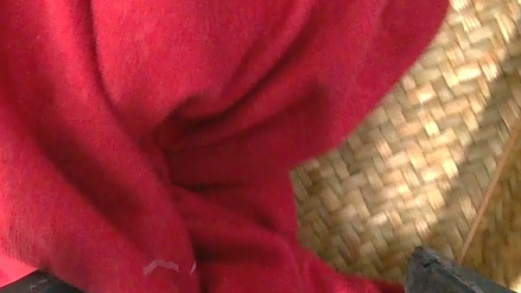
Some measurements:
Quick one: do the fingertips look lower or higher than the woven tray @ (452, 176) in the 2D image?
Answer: In the 2D image, the fingertips appear lower than the woven tray @ (452, 176).
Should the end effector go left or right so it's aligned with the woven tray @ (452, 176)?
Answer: Right for the woven tray @ (452, 176).
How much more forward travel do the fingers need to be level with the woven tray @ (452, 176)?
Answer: 6.6 centimetres in the pointing direction.
